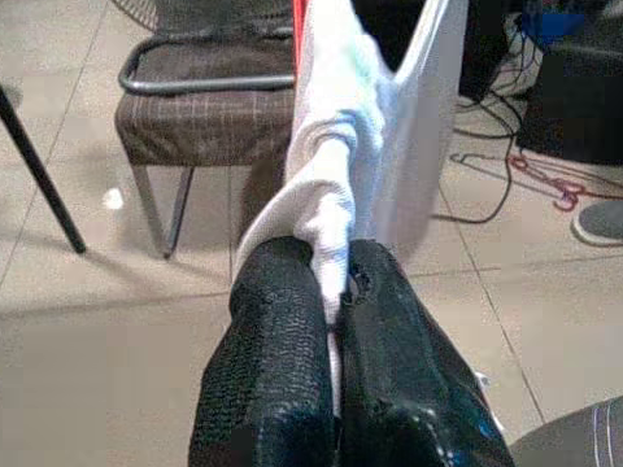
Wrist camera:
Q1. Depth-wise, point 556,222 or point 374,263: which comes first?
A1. Point 374,263

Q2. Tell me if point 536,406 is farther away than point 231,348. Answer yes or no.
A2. Yes

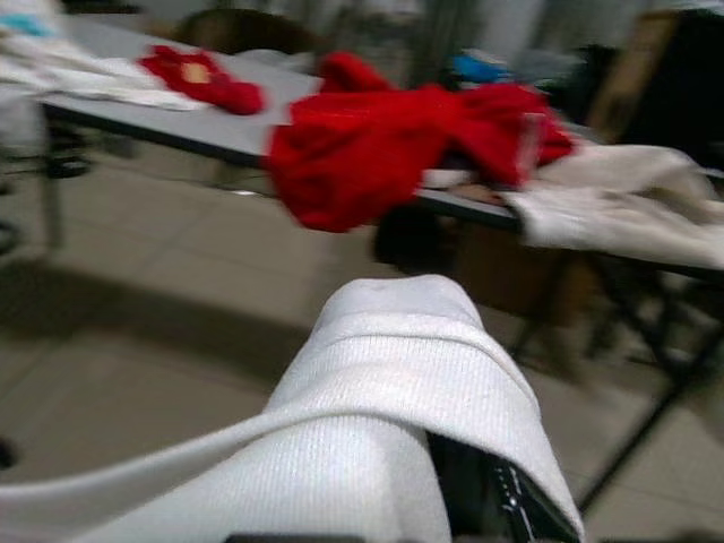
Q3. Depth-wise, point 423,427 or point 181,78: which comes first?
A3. Point 423,427

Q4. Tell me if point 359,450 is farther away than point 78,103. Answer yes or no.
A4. No

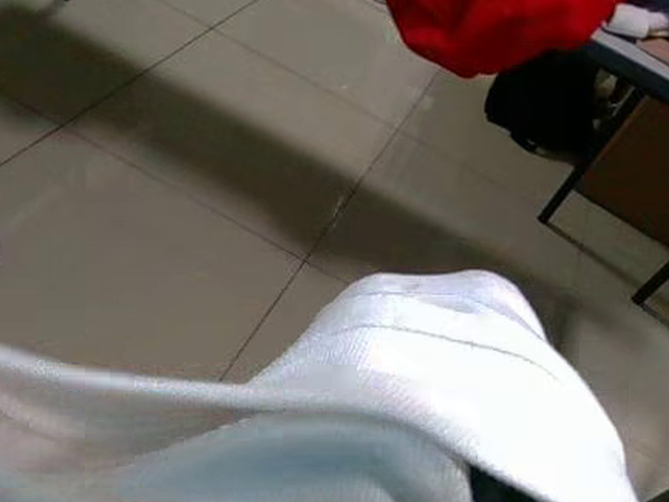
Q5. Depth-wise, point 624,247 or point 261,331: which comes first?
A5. Point 261,331

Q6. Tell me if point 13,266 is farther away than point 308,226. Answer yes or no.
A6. No

